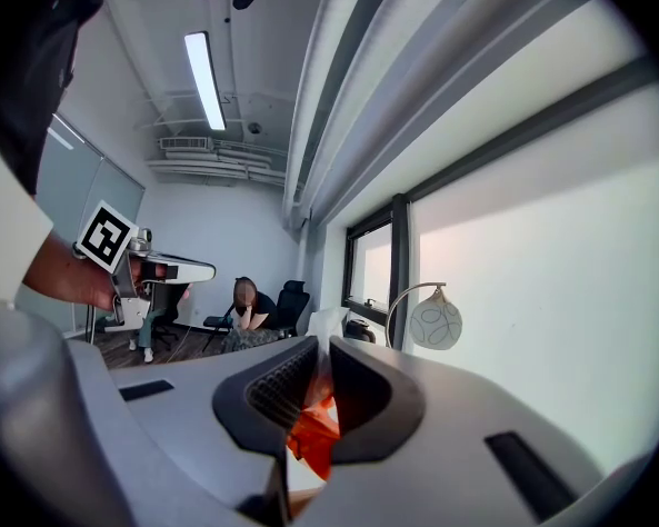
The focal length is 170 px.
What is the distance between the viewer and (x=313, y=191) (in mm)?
1525

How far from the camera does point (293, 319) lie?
1952mm

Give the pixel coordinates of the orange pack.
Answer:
[312, 433]

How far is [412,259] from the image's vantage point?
1057 millimetres

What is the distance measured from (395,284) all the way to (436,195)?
24.51 inches

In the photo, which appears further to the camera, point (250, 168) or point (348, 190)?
point (250, 168)

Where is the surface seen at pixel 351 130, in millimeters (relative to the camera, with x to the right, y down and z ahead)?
(136, -785, 832)

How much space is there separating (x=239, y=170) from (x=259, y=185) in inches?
19.25

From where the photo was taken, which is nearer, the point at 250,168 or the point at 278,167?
the point at 250,168

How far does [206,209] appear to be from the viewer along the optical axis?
2.457 m

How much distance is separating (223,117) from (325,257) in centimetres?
205.9

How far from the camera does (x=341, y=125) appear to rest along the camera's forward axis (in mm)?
757

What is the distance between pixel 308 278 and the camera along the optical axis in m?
2.477

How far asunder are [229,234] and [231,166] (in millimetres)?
1116

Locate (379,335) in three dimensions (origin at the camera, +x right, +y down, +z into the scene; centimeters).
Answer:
(41.7, 59.9, 132.2)

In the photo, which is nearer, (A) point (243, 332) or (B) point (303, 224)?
(A) point (243, 332)

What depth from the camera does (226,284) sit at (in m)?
2.514

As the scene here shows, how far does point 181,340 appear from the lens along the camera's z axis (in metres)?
1.878
